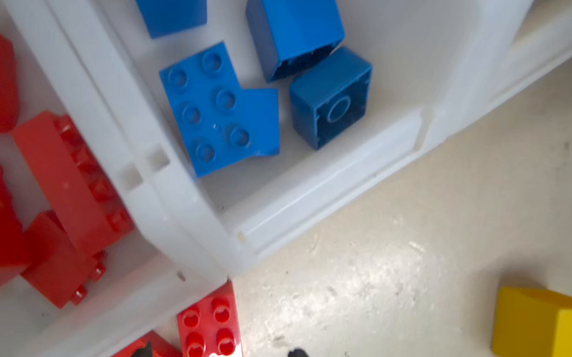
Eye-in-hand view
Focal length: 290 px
depth from camera for the red oblong lego at pixel (x=211, y=322)
Give it in m. 0.145 m
Estimate the distance between the camera and pixel (x=389, y=252). Give it in m. 0.189 m
How far off is the red oblong lego at pixel (x=211, y=322) from pixel (x=357, y=29), in m? 0.153 m
